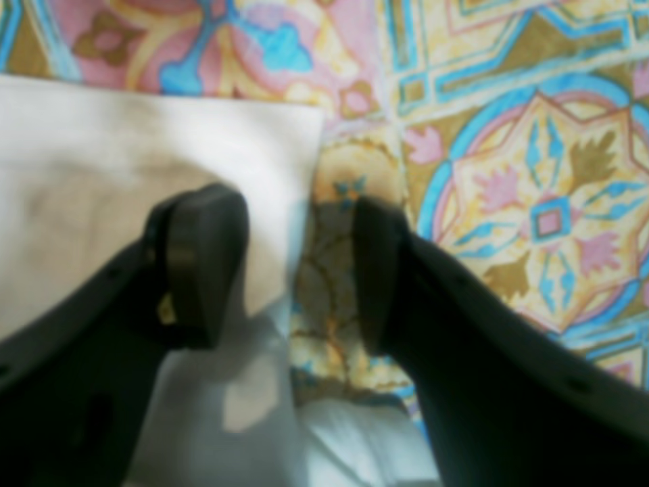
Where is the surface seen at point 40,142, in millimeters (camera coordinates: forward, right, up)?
(101, -84, 30)

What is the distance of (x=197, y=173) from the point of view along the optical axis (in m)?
0.109

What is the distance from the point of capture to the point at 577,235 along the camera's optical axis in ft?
0.431

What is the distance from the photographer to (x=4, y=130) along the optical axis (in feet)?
0.321

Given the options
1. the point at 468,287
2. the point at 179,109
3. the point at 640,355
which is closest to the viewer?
the point at 468,287

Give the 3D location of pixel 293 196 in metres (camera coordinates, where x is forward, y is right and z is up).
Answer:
(0.114, -0.010, 0.015)

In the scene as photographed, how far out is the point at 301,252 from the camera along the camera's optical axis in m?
0.118

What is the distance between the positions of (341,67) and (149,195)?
0.069 meters

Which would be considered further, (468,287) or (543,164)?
(543,164)

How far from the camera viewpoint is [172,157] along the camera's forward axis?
107 millimetres

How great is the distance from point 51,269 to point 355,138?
0.341ft

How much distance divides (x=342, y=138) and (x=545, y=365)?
0.259 ft

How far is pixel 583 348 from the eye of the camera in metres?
0.140

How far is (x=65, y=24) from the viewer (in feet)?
0.312

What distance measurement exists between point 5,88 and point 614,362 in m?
0.219

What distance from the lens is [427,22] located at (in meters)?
0.109

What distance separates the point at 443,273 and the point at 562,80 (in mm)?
82

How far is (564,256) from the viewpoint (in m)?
0.132

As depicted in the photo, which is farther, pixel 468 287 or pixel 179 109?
pixel 179 109

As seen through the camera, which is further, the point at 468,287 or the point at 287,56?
the point at 287,56

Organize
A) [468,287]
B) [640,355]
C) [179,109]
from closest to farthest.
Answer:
[468,287] < [179,109] < [640,355]

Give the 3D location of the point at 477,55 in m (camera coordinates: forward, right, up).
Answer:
(0.114, 0.044, 0.055)
